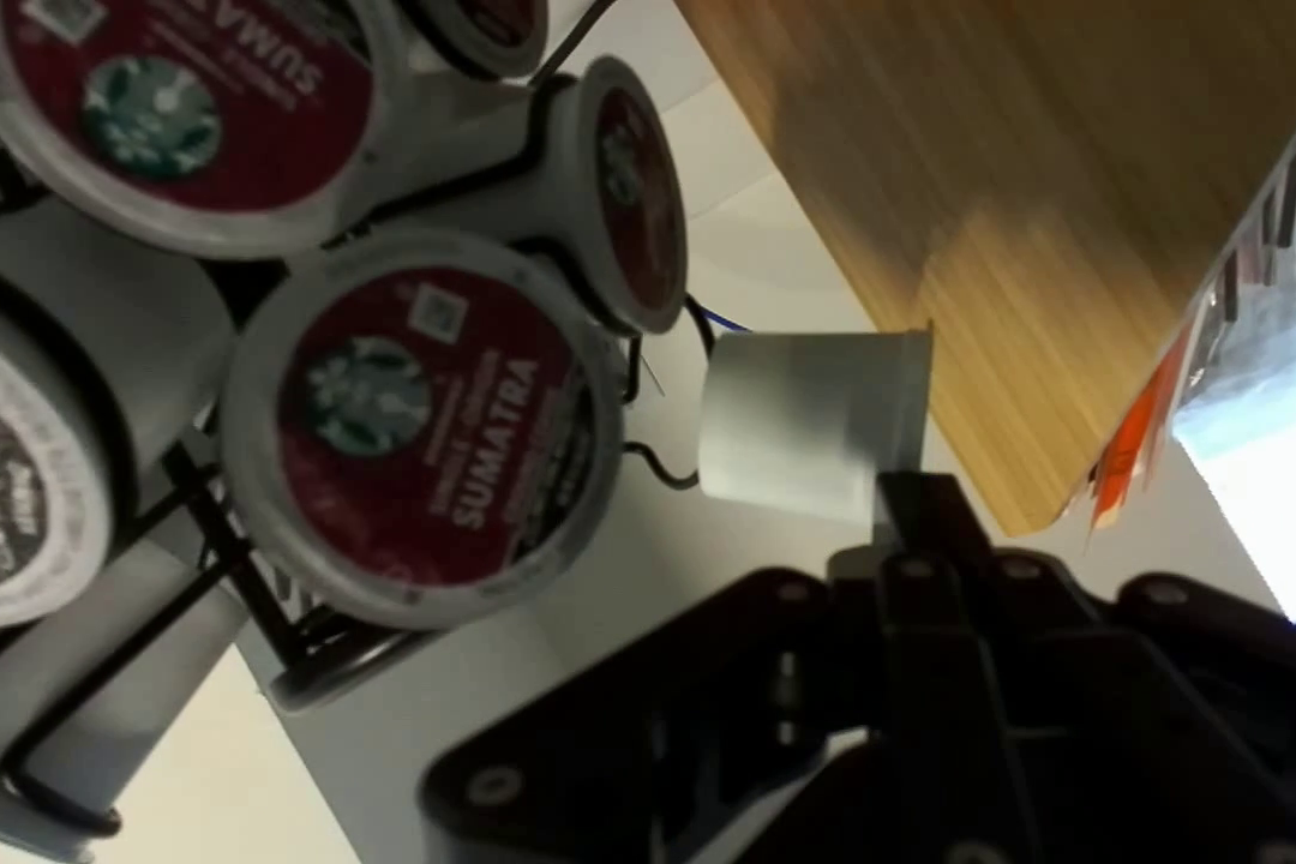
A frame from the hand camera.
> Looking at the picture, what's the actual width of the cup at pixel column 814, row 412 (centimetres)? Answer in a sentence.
In reality, the cup at pixel column 814, row 412 is 4.6 cm wide.
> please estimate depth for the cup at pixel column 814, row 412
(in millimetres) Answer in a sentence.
The range from the camera to the cup at pixel column 814, row 412 is 177 mm.
